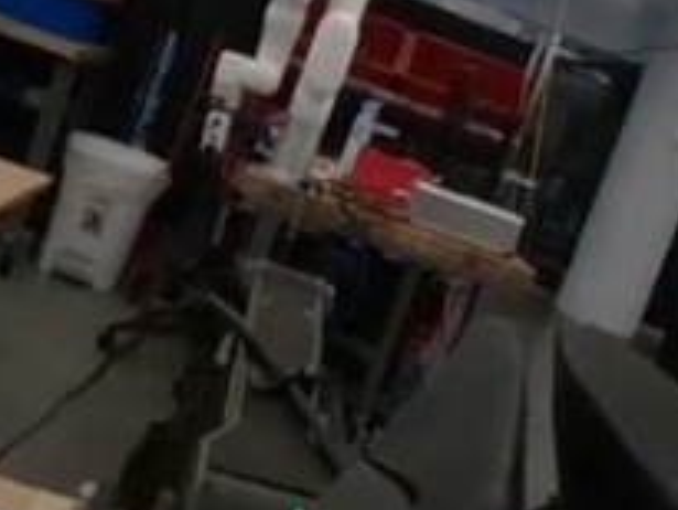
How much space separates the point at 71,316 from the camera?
14.061 feet

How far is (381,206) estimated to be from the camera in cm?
263.1

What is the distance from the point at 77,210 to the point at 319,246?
1.491 meters

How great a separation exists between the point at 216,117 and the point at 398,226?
19.91 inches

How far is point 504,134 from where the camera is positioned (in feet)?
13.393

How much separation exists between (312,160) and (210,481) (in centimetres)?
234.1

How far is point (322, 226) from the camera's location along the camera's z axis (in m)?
2.572

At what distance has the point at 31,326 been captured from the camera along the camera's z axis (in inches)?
158.02

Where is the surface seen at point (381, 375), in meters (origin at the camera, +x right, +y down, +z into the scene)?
(0.149, 0.398, 3.583)

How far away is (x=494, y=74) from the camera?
4.327 meters

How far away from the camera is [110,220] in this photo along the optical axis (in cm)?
454.3

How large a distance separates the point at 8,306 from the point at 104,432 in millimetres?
988

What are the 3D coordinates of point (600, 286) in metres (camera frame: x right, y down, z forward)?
(1.385, 0.167, 5.583)

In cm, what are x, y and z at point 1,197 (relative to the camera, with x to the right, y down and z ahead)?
(-73.6, -13.0, 243.1)

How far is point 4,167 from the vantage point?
2.698 meters

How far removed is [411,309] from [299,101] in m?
1.182

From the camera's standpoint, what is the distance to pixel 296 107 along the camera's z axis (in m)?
2.540
